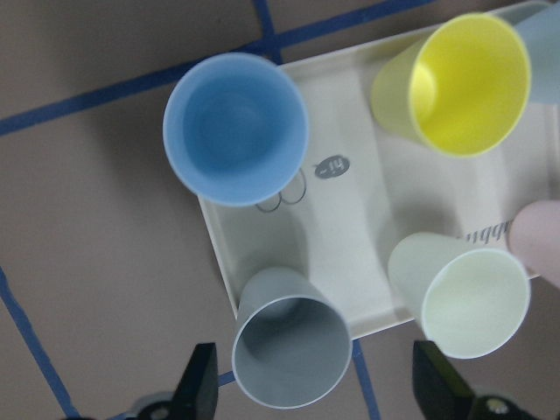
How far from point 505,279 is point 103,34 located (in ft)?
1.04

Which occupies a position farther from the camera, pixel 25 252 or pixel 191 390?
pixel 25 252

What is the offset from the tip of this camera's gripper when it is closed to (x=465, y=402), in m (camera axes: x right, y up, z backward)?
(0.038, 0.005, 0.050)

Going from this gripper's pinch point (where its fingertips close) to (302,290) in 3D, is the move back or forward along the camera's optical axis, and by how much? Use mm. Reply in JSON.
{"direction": "forward", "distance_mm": 102}

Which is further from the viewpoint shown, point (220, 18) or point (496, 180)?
point (496, 180)

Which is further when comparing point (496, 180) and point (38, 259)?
point (496, 180)

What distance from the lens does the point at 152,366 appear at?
32.6 cm

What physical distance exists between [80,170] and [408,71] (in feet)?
0.74

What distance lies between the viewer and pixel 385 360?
1.176ft

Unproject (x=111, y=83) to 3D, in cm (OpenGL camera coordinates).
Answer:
(-11.7, 8.8, -27.7)

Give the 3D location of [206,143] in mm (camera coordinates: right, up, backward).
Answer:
(-54, 49, -290)

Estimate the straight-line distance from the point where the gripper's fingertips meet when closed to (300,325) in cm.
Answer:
15.3

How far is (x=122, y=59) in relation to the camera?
274 millimetres

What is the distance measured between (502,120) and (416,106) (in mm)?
74

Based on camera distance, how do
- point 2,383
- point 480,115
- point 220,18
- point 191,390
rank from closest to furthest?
point 191,390 < point 480,115 < point 220,18 < point 2,383

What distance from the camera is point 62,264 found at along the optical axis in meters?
0.30

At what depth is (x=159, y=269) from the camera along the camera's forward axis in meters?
0.31

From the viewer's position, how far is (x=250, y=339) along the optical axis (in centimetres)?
30.0

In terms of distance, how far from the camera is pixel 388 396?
36.9 cm

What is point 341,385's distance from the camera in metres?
0.36

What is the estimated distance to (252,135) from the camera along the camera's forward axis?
29.4cm

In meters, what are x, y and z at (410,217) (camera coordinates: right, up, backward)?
(0.105, -0.005, -0.332)

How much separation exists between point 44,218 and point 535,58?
0.35 meters

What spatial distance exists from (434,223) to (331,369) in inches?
6.01

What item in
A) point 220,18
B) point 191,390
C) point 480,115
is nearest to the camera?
point 191,390

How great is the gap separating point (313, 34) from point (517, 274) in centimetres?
21.4

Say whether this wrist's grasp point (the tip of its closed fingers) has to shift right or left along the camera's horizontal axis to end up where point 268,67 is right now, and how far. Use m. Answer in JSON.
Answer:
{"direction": "left", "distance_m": 0.020}
